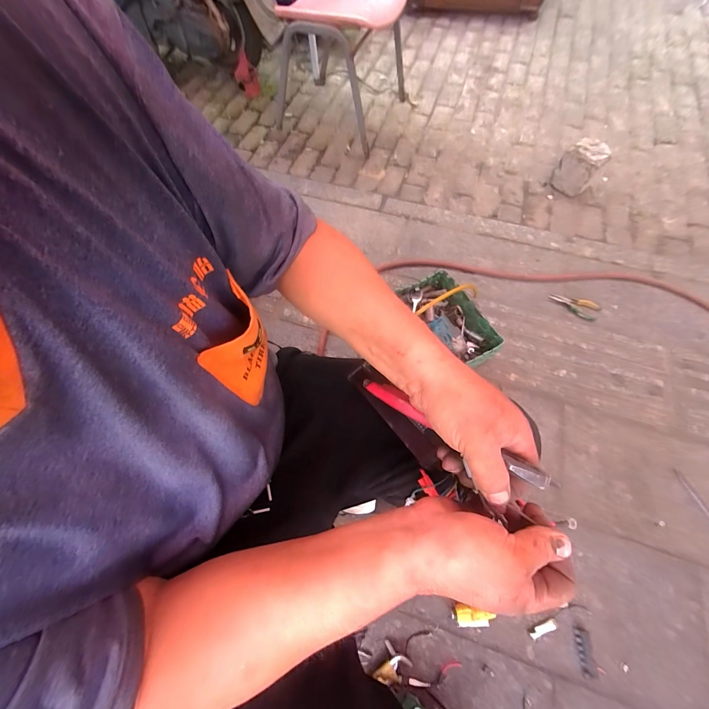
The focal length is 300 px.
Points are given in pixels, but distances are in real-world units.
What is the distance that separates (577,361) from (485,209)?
721mm

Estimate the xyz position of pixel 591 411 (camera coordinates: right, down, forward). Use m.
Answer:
(0.678, 0.164, 0.859)

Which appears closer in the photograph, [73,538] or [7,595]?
[7,595]

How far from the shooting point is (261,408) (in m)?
0.35

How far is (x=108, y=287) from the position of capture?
0.577ft

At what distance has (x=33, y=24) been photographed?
0.429 feet

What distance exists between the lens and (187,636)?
22.6 centimetres

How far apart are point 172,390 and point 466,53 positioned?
8.296 feet

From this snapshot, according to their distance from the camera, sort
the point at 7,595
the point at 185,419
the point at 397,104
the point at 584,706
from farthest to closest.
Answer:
the point at 397,104 → the point at 584,706 → the point at 185,419 → the point at 7,595

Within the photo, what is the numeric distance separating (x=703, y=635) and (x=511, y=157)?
1678 mm

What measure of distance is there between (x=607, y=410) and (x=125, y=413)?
1.11 meters

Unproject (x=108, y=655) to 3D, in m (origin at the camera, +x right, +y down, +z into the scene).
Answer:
(-0.165, 0.201, 0.201)

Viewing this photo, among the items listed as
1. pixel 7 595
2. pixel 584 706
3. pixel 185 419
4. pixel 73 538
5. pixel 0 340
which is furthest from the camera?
pixel 584 706

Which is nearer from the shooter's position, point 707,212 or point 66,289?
point 66,289

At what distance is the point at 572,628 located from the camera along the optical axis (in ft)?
2.14

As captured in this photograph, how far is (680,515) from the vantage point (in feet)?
2.47

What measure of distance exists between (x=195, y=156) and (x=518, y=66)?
243.0 cm

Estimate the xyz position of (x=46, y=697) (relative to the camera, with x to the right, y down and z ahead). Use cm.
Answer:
(-17.8, 19.9, 17.4)

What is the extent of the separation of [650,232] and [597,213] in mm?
212

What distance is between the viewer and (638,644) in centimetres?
64.0

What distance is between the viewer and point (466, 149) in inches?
54.97

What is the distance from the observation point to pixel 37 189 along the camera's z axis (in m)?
0.14

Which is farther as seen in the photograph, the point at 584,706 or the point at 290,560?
the point at 584,706
